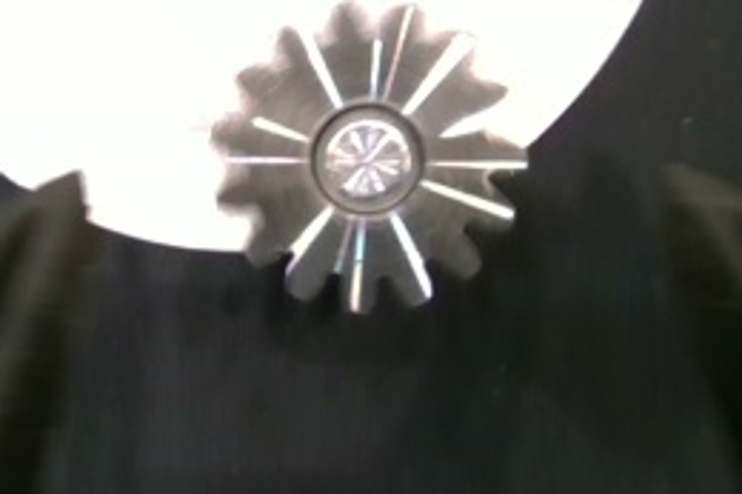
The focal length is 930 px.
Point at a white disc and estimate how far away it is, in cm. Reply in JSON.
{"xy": [69, 52], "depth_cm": 15.2}
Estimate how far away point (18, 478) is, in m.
0.090
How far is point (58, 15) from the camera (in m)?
0.151
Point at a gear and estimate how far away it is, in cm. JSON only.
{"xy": [363, 155], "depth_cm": 12.2}
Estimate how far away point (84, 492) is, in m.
0.176
